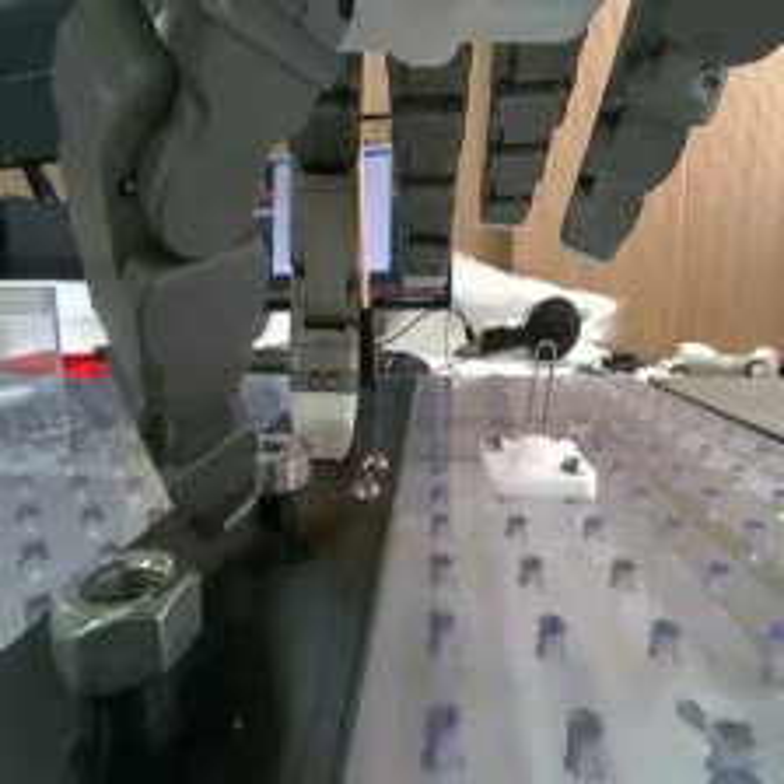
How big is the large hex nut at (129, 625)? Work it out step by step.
Actual size ~ 2.0 cm
Edges: (99, 563), (155, 676)
Size in pixels = sqrt((155 - 99)**2 + (676 - 563)**2) = 126 px
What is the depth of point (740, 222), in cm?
250.6
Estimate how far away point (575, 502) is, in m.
0.167
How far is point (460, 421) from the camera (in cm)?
26.6
